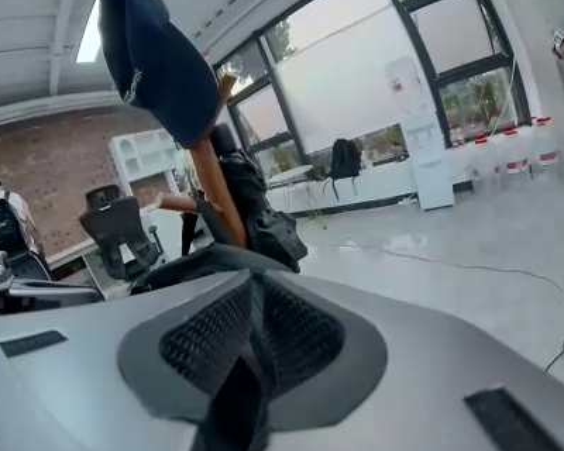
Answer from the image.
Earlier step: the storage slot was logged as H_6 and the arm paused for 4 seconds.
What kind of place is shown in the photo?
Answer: An office-like room with large windows
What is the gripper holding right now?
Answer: The gripper does not appear to be holding anything.
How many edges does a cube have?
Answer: 12 edges
Can you tell how far the backpack at pixel (258,214) is from the camera? Use a full sentence.
Answer: From the viewpoint of this photo, the backpack at pixel (258,214) is 0.31 meters away.
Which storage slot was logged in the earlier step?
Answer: H_6
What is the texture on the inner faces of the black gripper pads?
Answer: A raised grid-like texture
Can you measure the spot at (379,52) to the backpack at pixel (258,214)? Use a full sentence.
Answer: In the real scene, the spot at (379,52) and the backpack at pixel (258,214) are separated by 2.44 meters, point to point.
